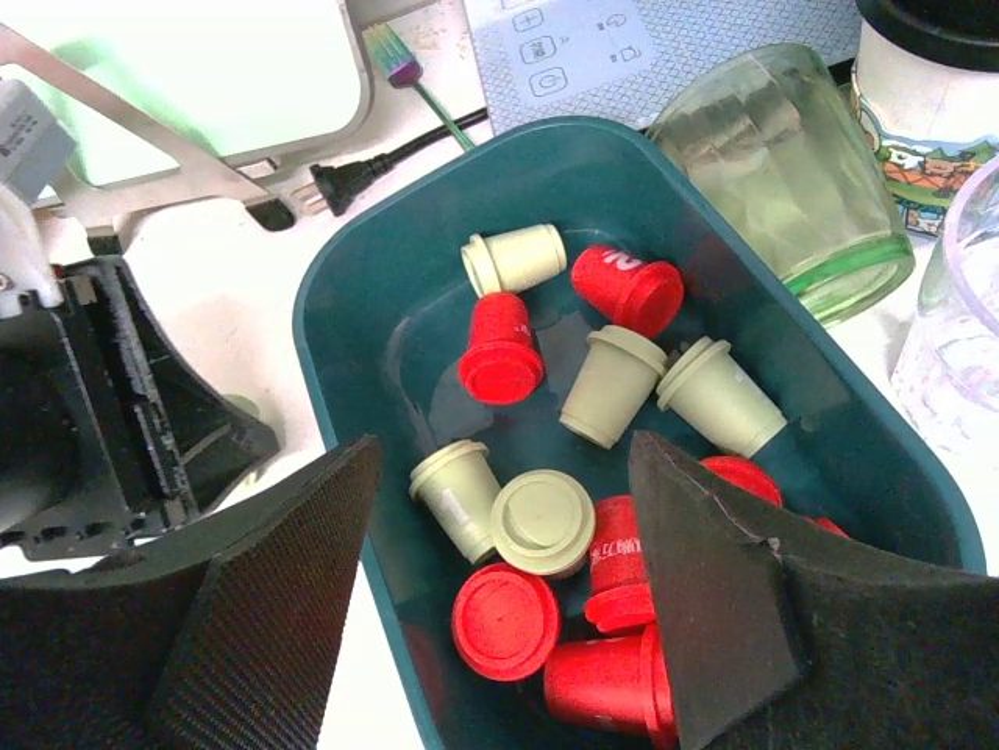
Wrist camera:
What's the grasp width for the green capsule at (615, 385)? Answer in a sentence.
The green capsule at (615, 385) is approximately 29 mm in width.

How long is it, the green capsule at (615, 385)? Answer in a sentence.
The true length of the green capsule at (615, 385), not its pixel size, is 46 mm.

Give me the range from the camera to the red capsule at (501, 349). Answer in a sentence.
The red capsule at (501, 349) lies at roughly 258 mm from the camera.

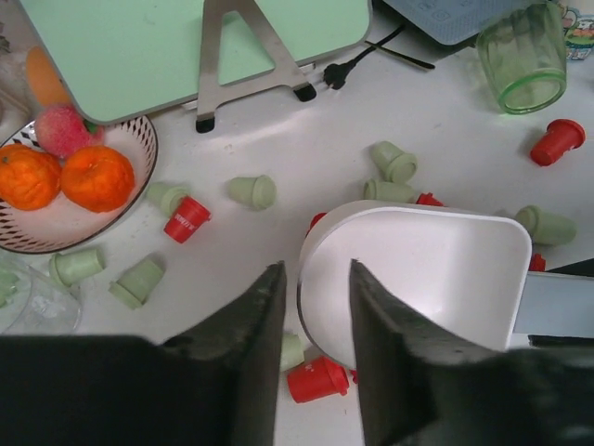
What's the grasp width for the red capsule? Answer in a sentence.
The red capsule is approximately 28 mm in width.

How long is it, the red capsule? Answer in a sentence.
The true length of the red capsule, not its pixel size, is 47 mm.

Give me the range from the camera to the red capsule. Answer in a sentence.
The red capsule lies at roughly 274 mm from the camera.

